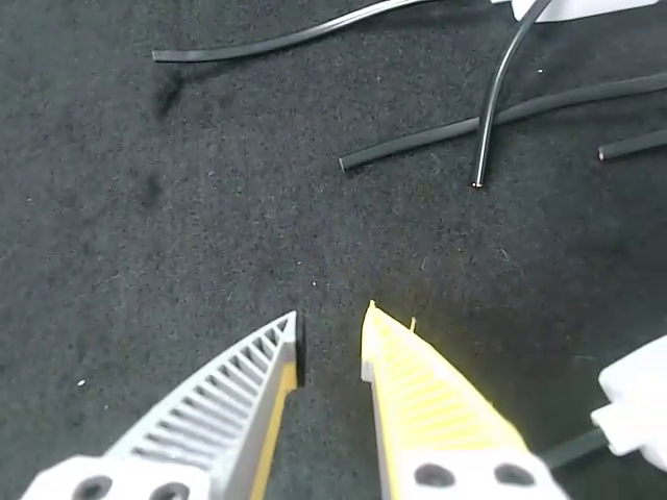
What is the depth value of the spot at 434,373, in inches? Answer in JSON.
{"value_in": 4.1}
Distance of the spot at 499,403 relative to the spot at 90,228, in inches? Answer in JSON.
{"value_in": 6.3}
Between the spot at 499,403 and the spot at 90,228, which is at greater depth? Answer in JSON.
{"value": "spot at 90,228"}
